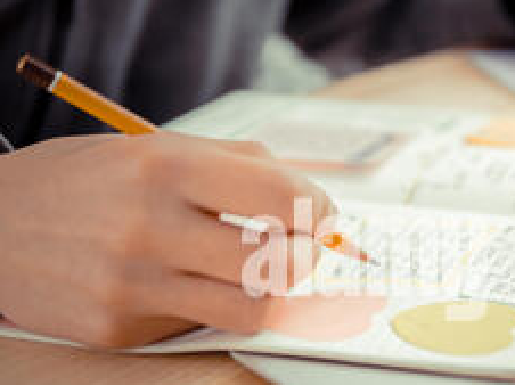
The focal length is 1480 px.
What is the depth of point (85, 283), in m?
0.534
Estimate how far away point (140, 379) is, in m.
0.536
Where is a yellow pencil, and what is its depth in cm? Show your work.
Position in the image: (135, 128)
Opposite edges: (21, 60), (372, 260)
Apparent span = √((372 - 21)² + (260 - 60)²) = 404 px
True span ≈ 16.1 cm
Depth = focal length · true span / apparent span = 1480 · 16.1 / 404 = 59.0 cm
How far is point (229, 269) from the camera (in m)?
0.529
